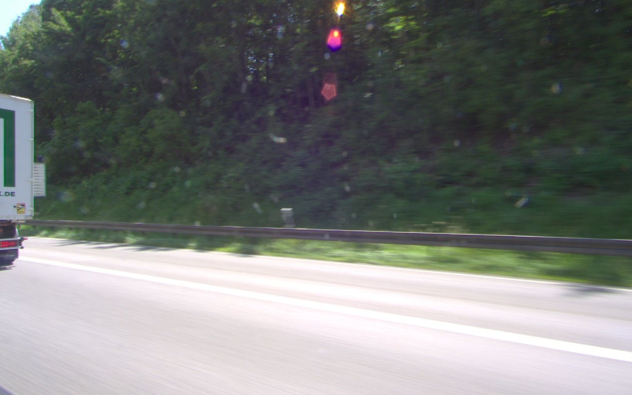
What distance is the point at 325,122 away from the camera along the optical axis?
21.5m

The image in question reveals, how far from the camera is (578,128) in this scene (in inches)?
566

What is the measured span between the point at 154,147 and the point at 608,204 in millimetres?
25883

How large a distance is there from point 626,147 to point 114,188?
26.7 metres

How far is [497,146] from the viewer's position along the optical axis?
15601mm

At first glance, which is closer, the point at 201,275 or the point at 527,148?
the point at 201,275

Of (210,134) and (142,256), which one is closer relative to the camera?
(142,256)

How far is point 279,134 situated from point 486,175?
1163 centimetres

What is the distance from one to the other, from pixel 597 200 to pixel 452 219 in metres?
3.96

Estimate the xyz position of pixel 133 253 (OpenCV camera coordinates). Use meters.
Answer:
(-5.83, 1.71, 12.09)

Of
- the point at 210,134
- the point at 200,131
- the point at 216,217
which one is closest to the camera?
the point at 216,217

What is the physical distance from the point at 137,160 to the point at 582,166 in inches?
1104

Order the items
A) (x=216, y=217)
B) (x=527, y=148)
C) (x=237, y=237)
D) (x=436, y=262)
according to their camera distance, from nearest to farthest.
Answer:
(x=436, y=262), (x=237, y=237), (x=527, y=148), (x=216, y=217)

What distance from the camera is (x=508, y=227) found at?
10781mm

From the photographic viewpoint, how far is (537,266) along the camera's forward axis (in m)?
8.06

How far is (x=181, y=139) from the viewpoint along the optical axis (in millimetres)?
24507

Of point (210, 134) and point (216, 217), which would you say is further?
point (210, 134)

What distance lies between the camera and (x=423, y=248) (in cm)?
1018

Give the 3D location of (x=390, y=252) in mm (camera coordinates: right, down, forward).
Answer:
(2089, 1489, 10597)

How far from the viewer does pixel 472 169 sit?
13.8 m

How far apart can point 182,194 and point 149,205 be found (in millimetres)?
2196

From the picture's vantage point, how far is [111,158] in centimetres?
3067

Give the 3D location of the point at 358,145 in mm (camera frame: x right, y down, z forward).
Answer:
(2093, -2417, 18518)
